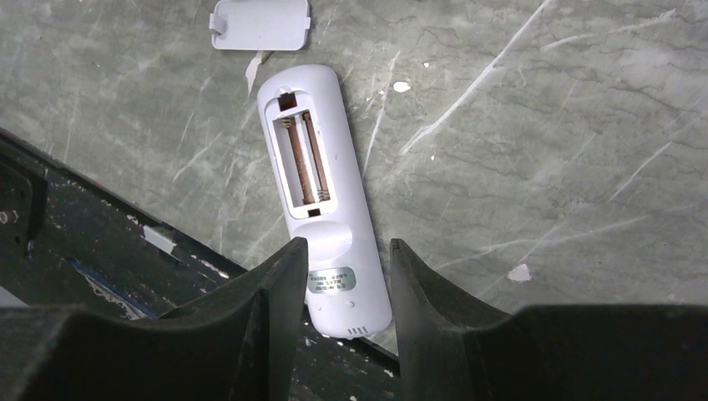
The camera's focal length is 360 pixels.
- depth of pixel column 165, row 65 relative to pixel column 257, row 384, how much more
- 150 mm.
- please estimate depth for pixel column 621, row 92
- 147 mm.
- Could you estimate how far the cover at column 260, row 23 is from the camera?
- 196 mm.
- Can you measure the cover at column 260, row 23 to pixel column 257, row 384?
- 183 mm.
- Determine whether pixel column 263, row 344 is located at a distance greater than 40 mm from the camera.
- Yes.
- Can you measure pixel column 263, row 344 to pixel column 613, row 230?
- 152 mm.
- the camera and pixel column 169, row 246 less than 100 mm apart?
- No.
